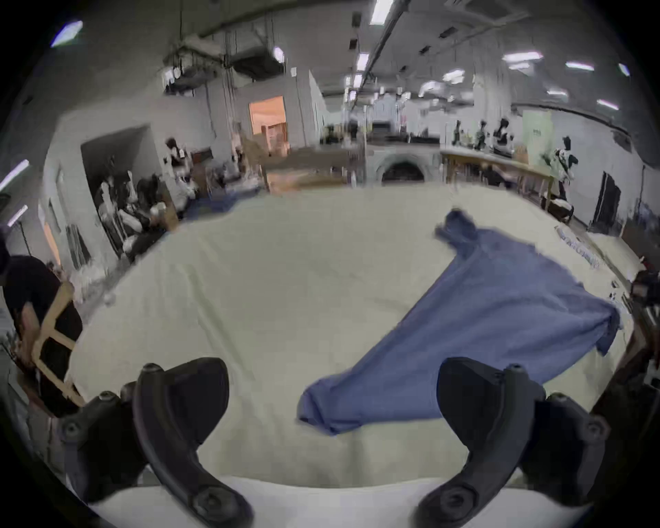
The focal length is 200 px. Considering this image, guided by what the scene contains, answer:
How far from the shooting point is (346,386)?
0.680 ft

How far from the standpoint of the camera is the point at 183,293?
1.238 ft

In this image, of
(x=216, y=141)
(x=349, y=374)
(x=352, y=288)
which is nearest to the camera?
(x=349, y=374)

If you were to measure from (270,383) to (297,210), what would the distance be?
24.38 inches

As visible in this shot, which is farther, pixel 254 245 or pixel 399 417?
pixel 254 245

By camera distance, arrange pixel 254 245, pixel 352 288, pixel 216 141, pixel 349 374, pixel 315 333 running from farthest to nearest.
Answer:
pixel 216 141
pixel 254 245
pixel 352 288
pixel 315 333
pixel 349 374

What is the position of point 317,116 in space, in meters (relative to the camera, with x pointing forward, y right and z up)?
(5.348, -0.421, 4.958)

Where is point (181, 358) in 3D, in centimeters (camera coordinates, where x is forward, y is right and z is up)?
(24.4, -25.2, -16.0)

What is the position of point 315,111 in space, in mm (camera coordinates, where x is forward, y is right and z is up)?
(4960, -485, 4844)

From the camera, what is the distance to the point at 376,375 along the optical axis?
0.211 m

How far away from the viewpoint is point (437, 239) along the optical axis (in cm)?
46.7

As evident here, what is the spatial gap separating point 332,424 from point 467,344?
0.682ft

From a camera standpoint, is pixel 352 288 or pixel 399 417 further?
pixel 352 288

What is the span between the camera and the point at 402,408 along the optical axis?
0.567ft

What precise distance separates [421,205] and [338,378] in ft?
2.201

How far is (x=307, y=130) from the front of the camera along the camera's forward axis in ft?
16.467

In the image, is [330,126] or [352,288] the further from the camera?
[330,126]

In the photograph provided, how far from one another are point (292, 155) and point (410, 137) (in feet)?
2.958

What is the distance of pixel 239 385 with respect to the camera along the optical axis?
21.8cm

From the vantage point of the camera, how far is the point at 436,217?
1.889 feet

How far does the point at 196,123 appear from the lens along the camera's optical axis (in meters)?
3.594

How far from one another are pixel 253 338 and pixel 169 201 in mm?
4925

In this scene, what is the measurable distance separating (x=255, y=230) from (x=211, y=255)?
0.563 ft
